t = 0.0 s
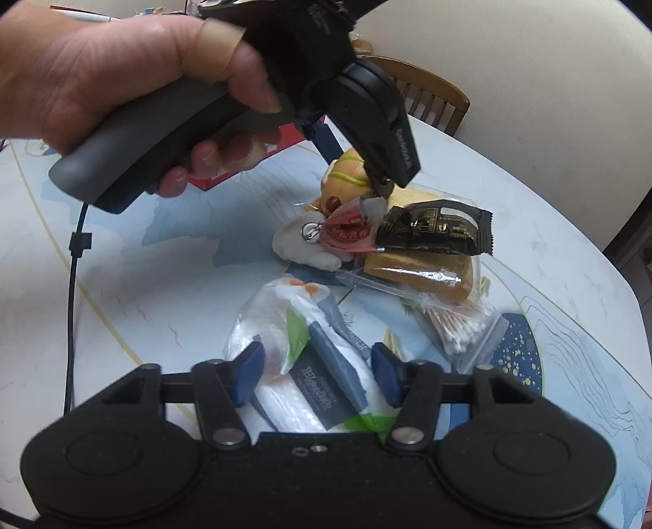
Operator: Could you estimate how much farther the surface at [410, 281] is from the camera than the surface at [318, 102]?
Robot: 70mm.
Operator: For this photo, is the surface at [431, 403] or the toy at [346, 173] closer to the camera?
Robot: The surface at [431, 403].
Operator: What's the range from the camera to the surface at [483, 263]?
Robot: 284mm.
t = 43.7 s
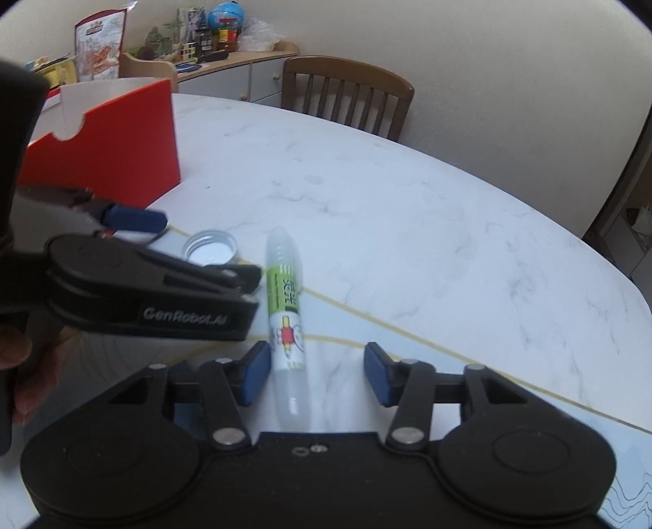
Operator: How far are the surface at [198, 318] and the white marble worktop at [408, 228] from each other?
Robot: 212mm.
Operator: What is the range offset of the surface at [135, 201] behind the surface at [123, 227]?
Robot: 44mm.
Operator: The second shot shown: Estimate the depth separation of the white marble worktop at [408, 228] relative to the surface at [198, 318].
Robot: 161mm.
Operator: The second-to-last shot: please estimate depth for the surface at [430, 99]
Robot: 955mm.
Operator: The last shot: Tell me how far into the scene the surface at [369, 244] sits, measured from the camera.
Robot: 243mm.
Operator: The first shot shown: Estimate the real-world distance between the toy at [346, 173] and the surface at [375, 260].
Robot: 74mm.
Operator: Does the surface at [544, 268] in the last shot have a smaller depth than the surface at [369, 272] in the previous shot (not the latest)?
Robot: No.
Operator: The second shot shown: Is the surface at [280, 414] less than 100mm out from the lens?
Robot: No.
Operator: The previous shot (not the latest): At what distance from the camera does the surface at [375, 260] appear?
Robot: 209mm.
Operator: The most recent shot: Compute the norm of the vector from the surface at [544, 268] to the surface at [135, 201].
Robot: 409mm.
